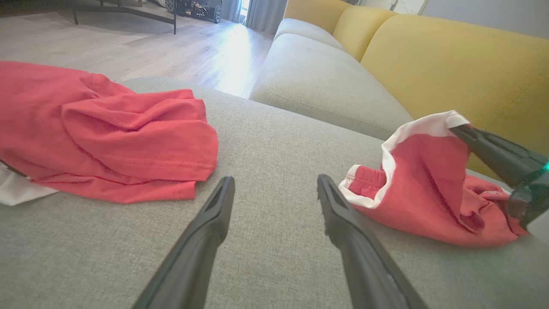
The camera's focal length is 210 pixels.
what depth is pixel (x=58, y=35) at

That's 123cm.

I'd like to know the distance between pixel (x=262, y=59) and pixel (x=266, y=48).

Best guess: 49cm.

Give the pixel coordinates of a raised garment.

(x=428, y=180)

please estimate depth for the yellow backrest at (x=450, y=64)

Depth: 67cm.

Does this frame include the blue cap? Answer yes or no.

No

